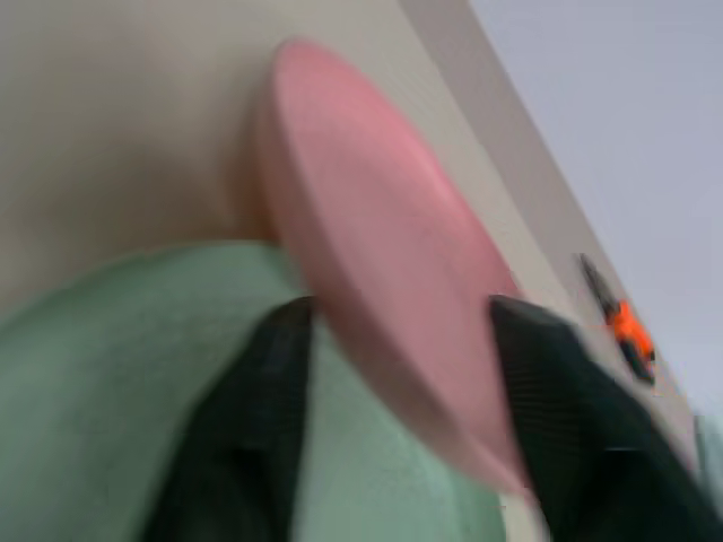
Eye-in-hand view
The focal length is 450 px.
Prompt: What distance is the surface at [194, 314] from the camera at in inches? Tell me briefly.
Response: About 5 inches.

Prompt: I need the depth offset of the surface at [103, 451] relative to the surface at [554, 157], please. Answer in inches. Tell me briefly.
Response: Something like -17 inches.

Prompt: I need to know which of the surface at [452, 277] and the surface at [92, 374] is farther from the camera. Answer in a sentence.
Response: The surface at [452, 277] is the farther one.

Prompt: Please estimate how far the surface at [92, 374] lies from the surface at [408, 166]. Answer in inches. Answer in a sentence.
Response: That's roughly 7 inches.

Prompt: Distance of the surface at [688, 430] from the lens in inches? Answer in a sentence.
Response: It's roughly 22 inches from the lens.

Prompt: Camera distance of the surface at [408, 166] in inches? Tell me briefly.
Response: Looks like 10 inches.

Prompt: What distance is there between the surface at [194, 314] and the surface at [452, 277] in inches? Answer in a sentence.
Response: I'd say 6 inches.

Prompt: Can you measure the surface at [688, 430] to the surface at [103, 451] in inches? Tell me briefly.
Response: Roughly 27 inches in a straight line.

